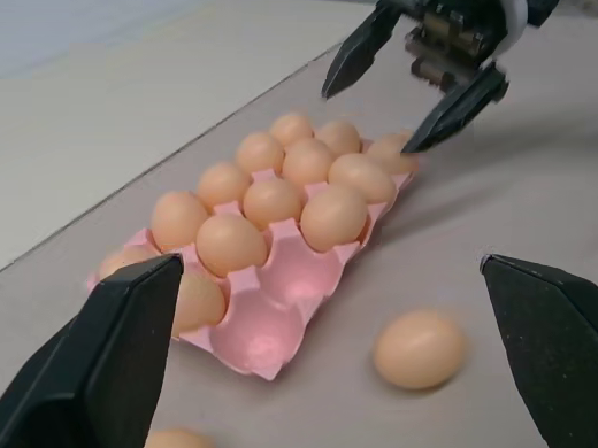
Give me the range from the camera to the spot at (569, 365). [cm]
7.2
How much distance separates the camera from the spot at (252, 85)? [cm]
55.5
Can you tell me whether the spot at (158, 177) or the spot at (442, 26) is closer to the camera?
spot at (442, 26)
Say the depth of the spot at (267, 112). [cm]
49.3
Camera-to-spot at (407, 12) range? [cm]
30.5
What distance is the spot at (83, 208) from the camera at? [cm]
37.0
